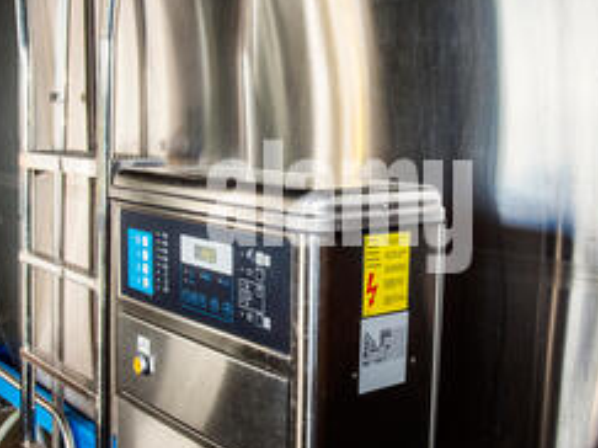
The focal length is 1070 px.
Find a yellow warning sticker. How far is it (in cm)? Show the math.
Position in the image: (385, 274)
Edges: (377, 316), (390, 235)
Span in the image = √((390 - 377)² + (316 - 235)²) = 82 px
Real span ≈ 12.6 cm
Depth = focal length × real span / span in the image = 1070 × 12.6 / 82 = 164.4 cm
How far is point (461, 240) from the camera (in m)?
1.79
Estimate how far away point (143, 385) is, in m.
2.00
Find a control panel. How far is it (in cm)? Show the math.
Position in the image: (207, 276)
Edges: (121, 237), (289, 311)
Span in the image = √((289 - 121)² + (311 - 237)²) = 184 px
Real span ≈ 30.9 cm
Depth = focal length × real span / span in the image = 1070 × 30.9 / 184 = 179.7 cm
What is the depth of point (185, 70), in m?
2.28
